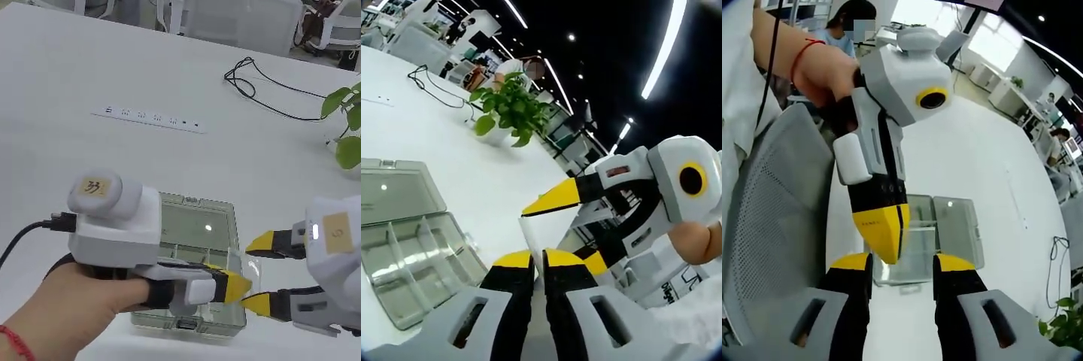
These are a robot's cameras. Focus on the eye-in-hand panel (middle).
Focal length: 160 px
[request] Along the camera's viewing axis, how much farther is pixel <476, 81> than pixel <601, 170>? Tell me briefly.
[reply] Around 3307 millimetres, I think.
[request] Tell me how far into the scene pixel <457, 100> sits, measured from the camera. Tell me briefly.
[reply] The camera is 691 millimetres from pixel <457, 100>.
[request] Camera-to-pixel <411, 158> range? Tell me briefly.
[reply] 248 millimetres.
[request] how far away is pixel <617, 183> from the camera in this shot
Tell me briefly.
[reply] Maybe 125 millimetres.
[request] Can you tell how far pixel <425, 91> is from the camera? Tell me briefly.
[reply] It's about 463 millimetres away.
[request] If I'm looking through this camera, how far away is pixel <550, 202>? Tell me briefly.
[reply] About 119 millimetres.
